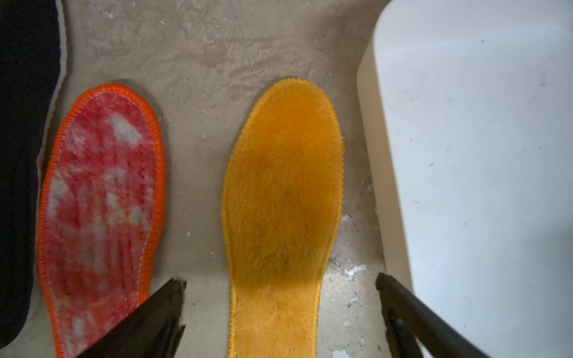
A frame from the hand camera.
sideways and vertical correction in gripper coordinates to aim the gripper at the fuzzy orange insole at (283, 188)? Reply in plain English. The in-plane displacement from the gripper axis to the fuzzy orange insole at (283, 188) amounts to 0.001m to the left and 0.022m up.
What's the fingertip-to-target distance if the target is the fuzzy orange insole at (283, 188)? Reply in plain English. The straight-line distance between the gripper tips and the fuzzy orange insole at (283, 188) is 0.056m.
